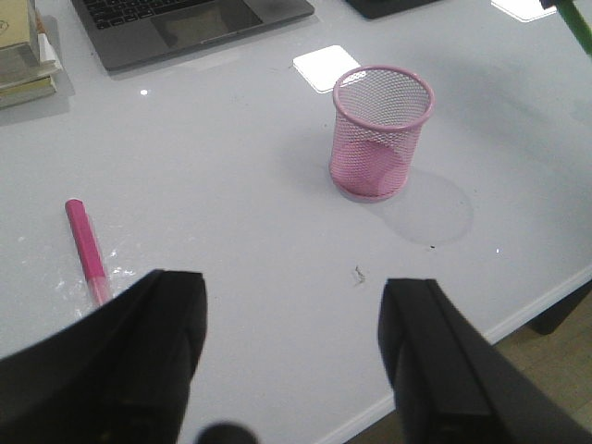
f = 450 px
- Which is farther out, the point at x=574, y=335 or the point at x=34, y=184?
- the point at x=574, y=335
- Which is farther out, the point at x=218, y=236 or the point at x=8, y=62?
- the point at x=8, y=62
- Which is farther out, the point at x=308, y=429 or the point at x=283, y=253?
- the point at x=283, y=253
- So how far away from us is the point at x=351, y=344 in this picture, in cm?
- around 36.1 cm
